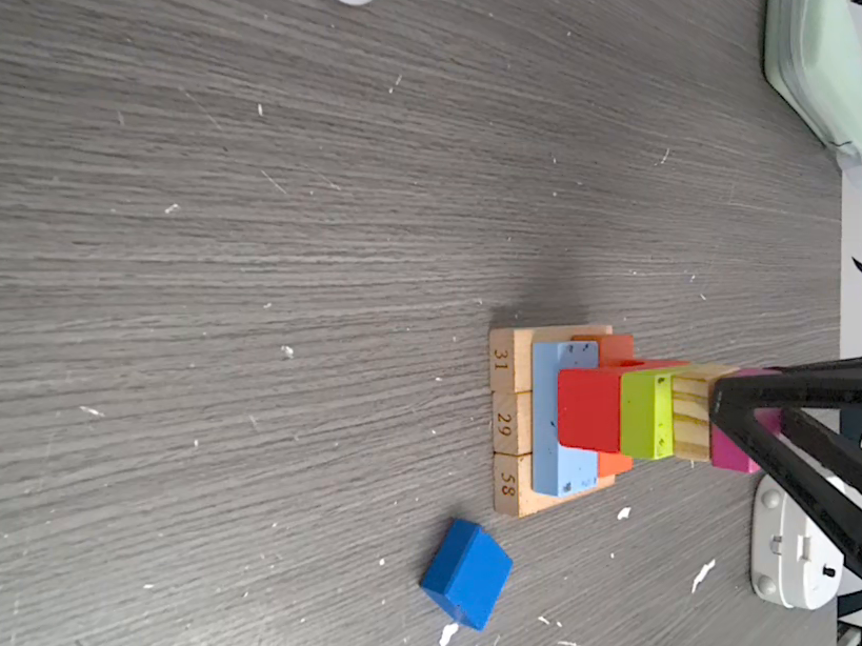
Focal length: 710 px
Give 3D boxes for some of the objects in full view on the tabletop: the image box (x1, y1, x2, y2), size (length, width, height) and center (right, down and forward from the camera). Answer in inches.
1. blue cube: [421, 519, 513, 631], [1.2, 1.2, 0.6], [0.5, 3.7, 10.8] in

